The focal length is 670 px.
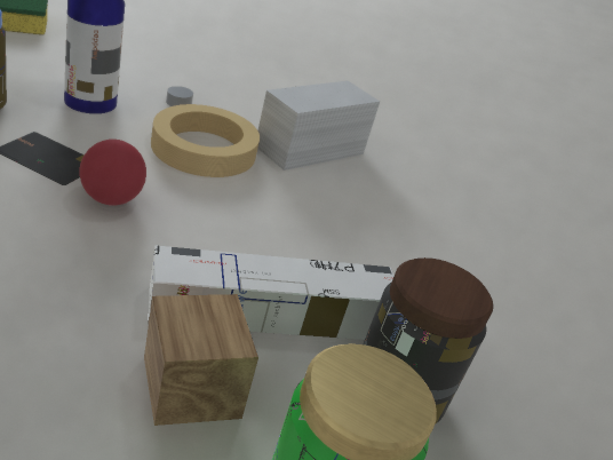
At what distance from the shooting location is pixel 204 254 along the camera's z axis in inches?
19.04

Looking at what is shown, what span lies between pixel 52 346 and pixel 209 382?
0.118 metres

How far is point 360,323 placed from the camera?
499mm

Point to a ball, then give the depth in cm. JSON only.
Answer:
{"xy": [112, 172], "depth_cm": 53.7}

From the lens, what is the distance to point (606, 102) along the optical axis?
110.6 cm

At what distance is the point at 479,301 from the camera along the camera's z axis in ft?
1.366

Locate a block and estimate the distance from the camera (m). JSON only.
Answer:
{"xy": [316, 124], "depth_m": 0.684}

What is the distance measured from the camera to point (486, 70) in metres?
1.112

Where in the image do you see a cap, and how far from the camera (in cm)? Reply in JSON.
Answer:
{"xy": [178, 96], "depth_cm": 74.8}

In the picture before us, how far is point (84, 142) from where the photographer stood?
64.8 centimetres

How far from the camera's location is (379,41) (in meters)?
1.117

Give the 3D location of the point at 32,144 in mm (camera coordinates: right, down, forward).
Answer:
(-262, -82, 622)

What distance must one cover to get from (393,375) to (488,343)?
0.253 meters

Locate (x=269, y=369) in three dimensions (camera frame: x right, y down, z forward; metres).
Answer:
(-0.026, 0.095, 0.463)

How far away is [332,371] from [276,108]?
1.384 ft

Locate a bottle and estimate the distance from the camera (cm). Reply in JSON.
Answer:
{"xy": [94, 34], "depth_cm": 65.1}

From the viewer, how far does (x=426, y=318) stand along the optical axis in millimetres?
399
